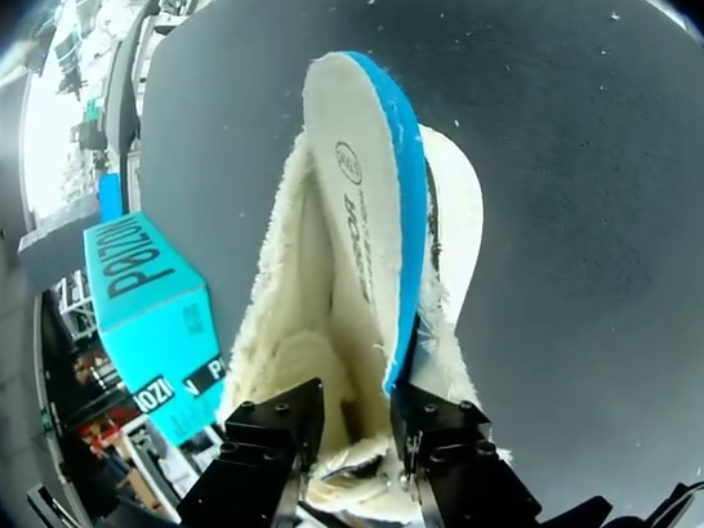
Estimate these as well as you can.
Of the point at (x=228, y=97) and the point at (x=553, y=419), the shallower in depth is the point at (x=553, y=419).
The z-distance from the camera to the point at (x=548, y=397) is 4 inches.
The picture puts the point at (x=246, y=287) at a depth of 10 inches.
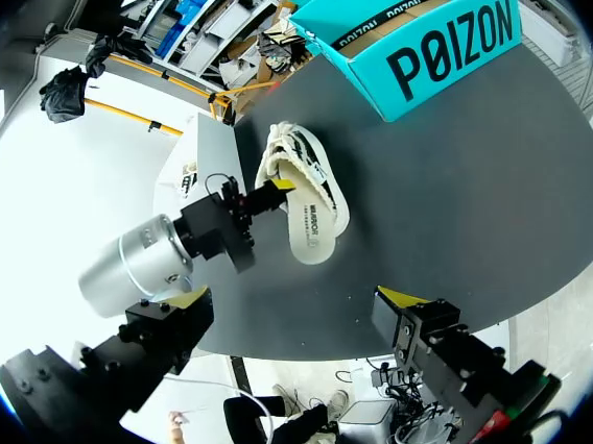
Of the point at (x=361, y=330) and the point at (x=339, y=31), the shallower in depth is the point at (x=361, y=330).
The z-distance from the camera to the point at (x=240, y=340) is 19 inches.
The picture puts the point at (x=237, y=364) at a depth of 61 inches.
